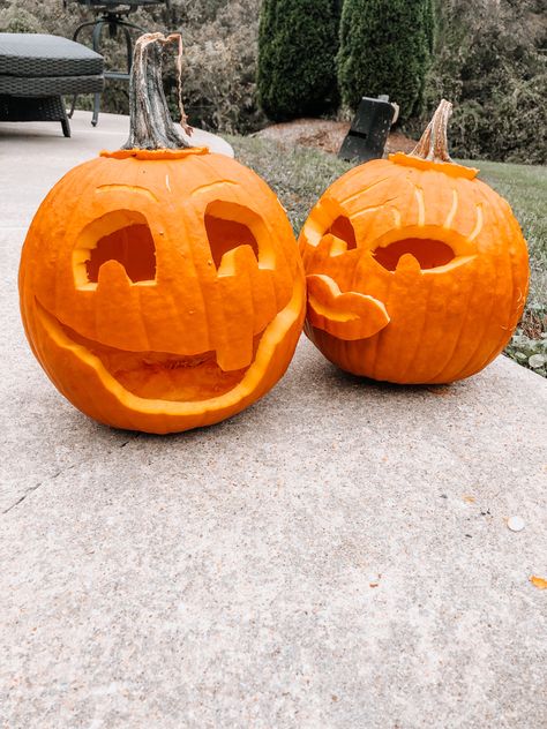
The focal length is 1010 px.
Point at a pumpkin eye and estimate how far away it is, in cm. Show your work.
Position in the image: (114, 247)
Endpoints: (73, 262), (151, 237)
Size in the image = sqrt((151 - 73)^2 + (262 - 237)^2) = 82 px
Actual size: about 8.9 cm
Distance = focal length * actual size / size in the image = 1010 * 8.9 / 82 = 109.6 cm
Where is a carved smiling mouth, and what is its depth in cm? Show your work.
Position in the image: (156, 368)
Endpoints: (45, 327), (234, 386)
Size in the image = sqrt((234 - 45)^2 + (386 - 327)^2) = 198 px
Actual size: about 21.2 cm
Distance = focal length * actual size / size in the image = 1010 * 21.2 / 198 = 108.1 cm
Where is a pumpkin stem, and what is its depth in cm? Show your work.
Position in the image: (154, 97)
Endpoints: (152, 34), (155, 148)
Size in the image = sqrt((155 - 152)^2 + (148 - 34)^2) = 114 px
Actual size: about 12.1 cm
Distance = focal length * actual size / size in the image = 1010 * 12.1 / 114 = 107.2 cm
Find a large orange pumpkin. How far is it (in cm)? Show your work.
Position in the image: (162, 276)
Endpoints: (141, 40), (175, 428)
Size in the image = sqrt((175 - 141)^2 + (428 - 40)^2) = 389 px
Actual size: about 39.8 cm
Distance = focal length * actual size / size in the image = 1010 * 39.8 / 389 = 103.3 cm
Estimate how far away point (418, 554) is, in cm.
94.0
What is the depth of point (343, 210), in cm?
116.2
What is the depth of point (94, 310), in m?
0.999
